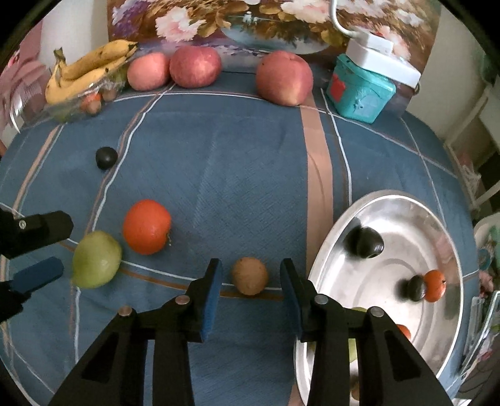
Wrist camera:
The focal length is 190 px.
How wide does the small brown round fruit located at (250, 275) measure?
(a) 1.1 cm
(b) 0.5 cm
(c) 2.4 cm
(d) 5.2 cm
c
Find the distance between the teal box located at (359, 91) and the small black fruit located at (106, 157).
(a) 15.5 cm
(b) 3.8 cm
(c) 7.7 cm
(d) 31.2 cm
d
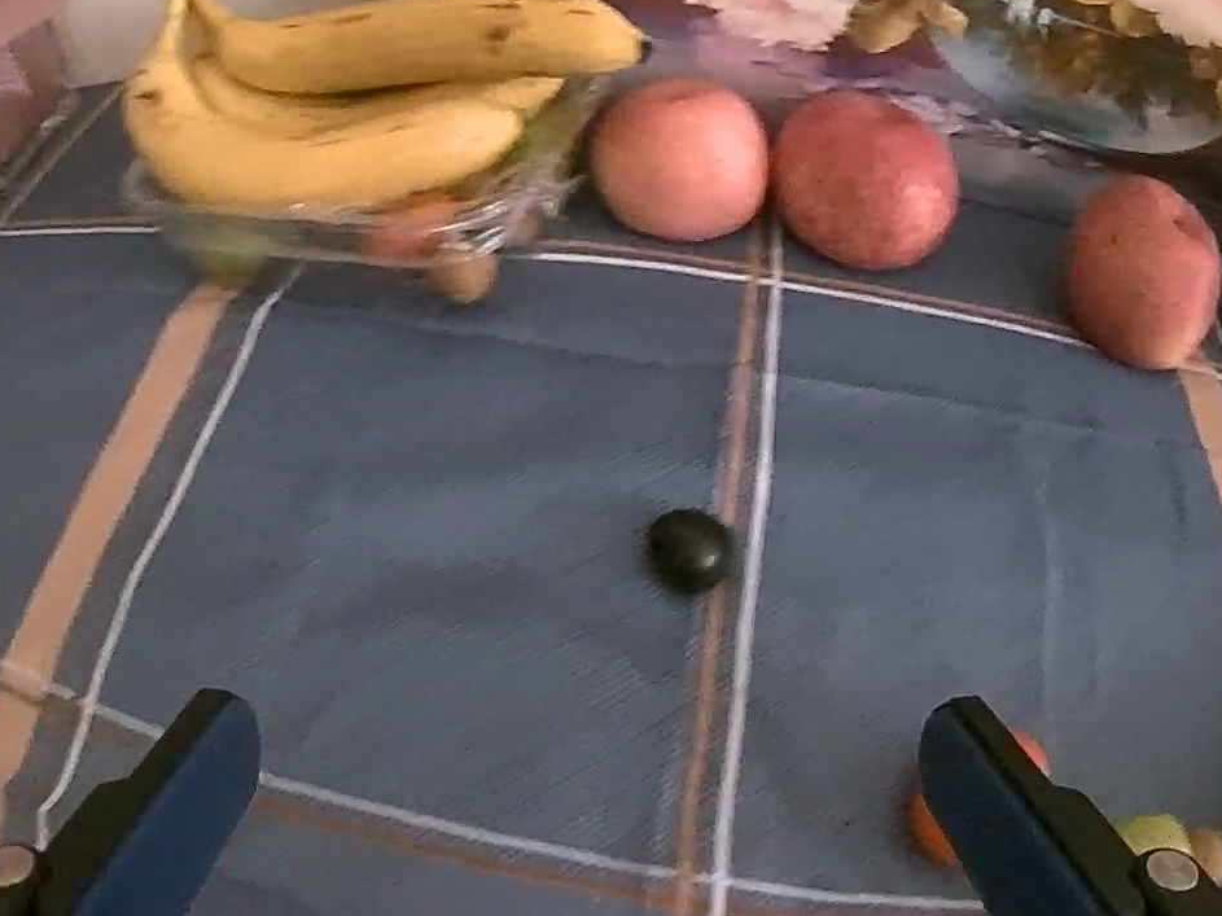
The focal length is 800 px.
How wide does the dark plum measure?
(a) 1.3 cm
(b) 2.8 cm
b
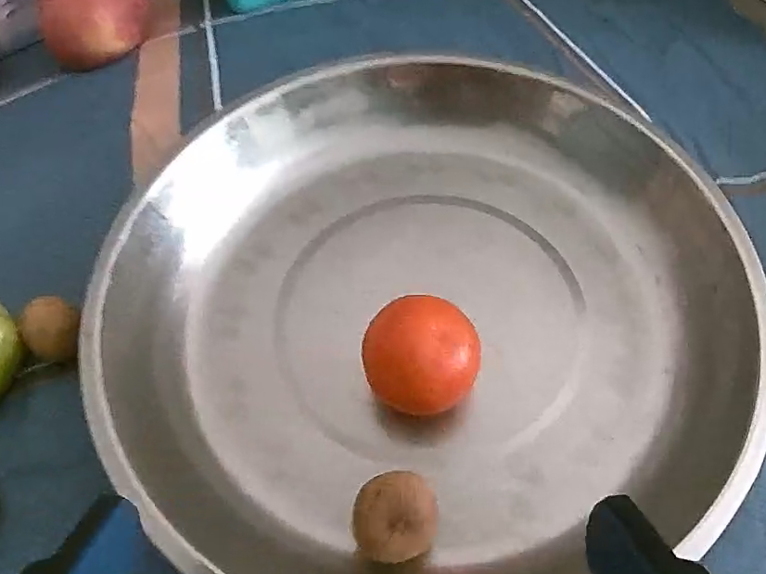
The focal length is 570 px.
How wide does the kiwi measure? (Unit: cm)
2.4 cm
